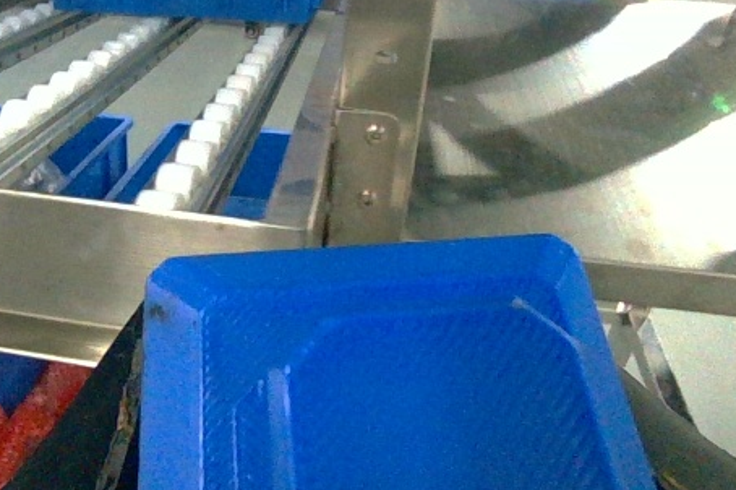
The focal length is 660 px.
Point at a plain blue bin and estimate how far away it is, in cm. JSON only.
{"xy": [402, 386], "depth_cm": 6.2}
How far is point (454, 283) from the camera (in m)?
0.065
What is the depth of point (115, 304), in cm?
32.2
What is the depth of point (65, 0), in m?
0.782
